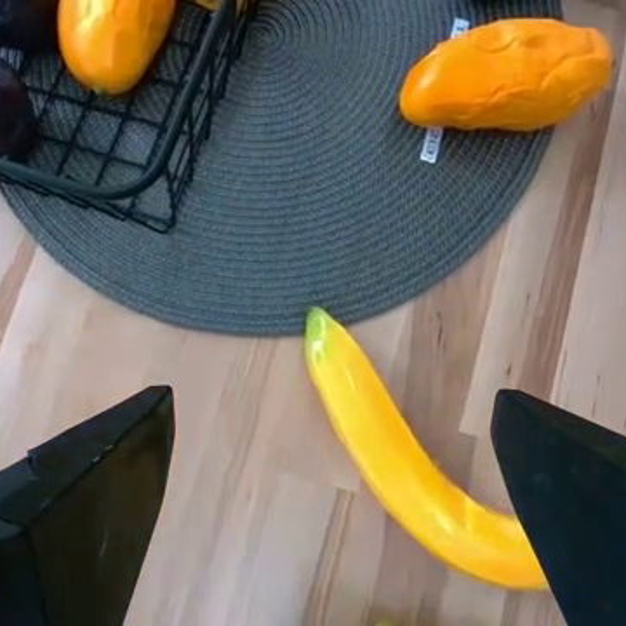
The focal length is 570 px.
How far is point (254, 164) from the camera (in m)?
0.34
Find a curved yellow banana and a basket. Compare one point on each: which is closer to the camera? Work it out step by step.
Curved yellow banana: at (473, 536), depth ≈ 26.9 cm
Basket: at (99, 167), depth ≈ 33.9 cm
Comparison: 26.9 < 33.9
Closer to the camera: curved yellow banana
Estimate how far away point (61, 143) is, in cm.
34.3
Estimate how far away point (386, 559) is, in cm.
29.7
